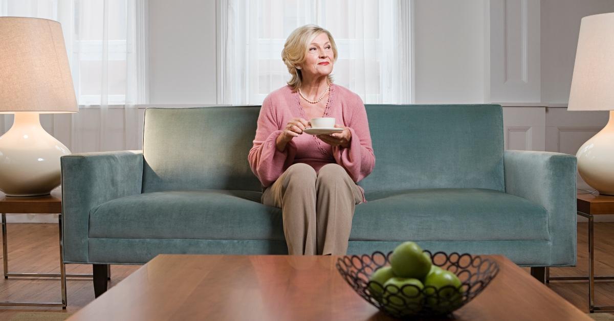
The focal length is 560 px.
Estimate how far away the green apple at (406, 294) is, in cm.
84.6
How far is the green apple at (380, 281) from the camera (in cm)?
88.4
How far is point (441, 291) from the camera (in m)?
0.849
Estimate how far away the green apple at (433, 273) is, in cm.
87.0
